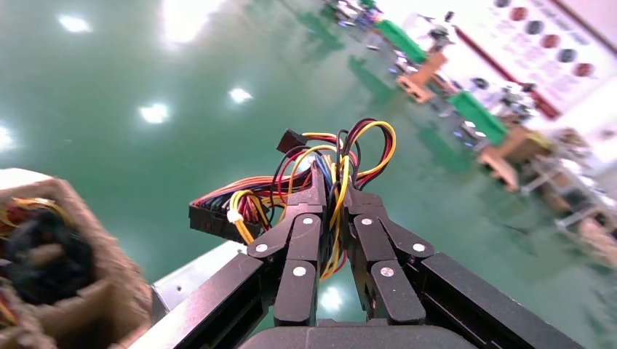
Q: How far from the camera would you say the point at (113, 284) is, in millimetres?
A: 421
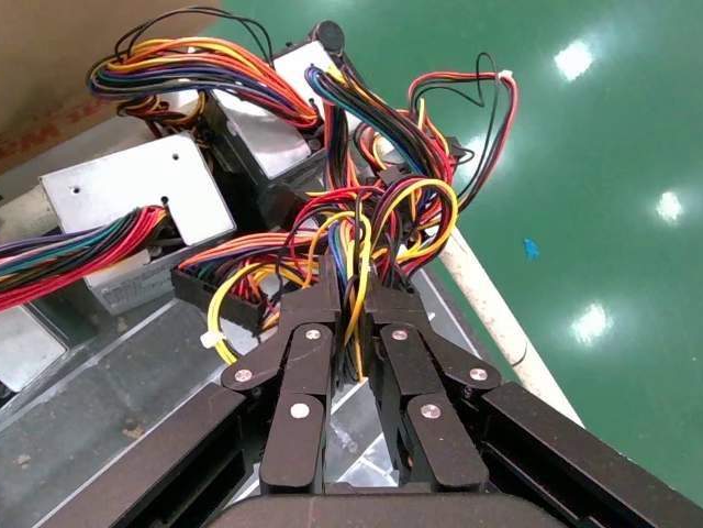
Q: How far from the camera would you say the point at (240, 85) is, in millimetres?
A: 256
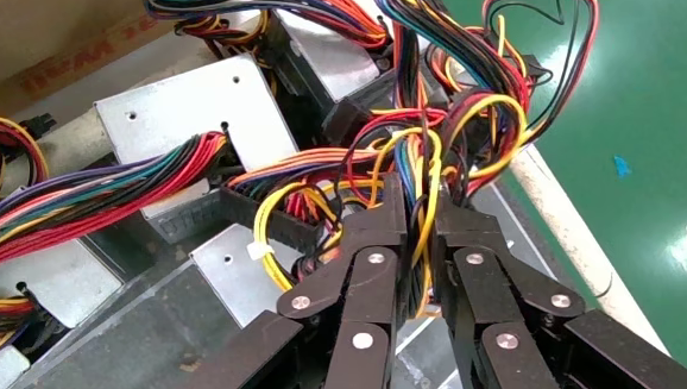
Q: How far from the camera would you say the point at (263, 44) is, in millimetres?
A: 321
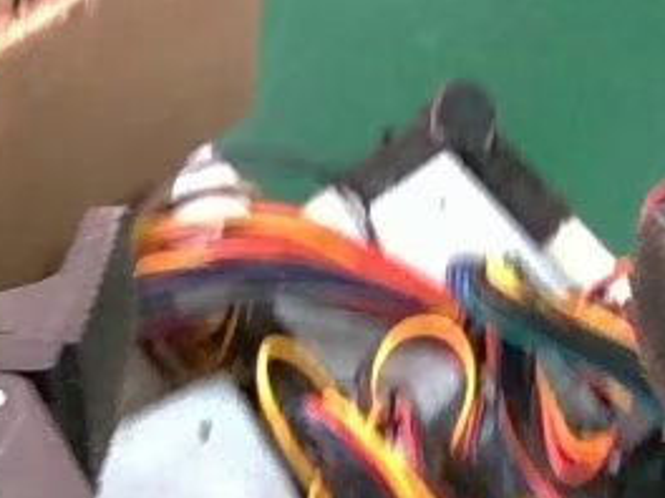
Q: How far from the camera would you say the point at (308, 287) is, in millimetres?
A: 309
